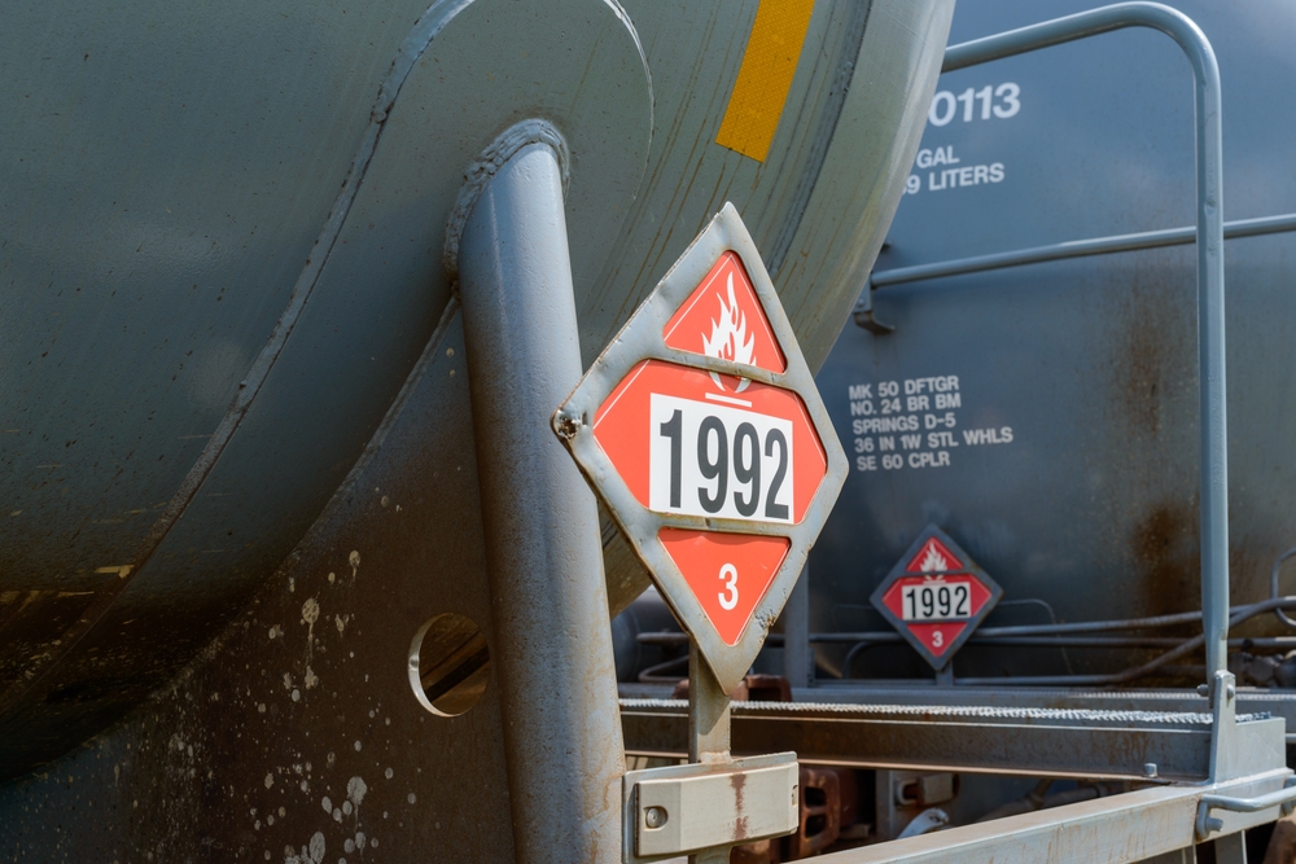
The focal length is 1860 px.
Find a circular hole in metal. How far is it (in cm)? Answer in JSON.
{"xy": [449, 665], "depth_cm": 161.4}
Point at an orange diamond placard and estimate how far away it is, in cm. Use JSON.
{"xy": [709, 446], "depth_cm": 139.8}
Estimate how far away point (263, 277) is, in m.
1.426
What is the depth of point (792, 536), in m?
1.455
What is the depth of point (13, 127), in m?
1.265
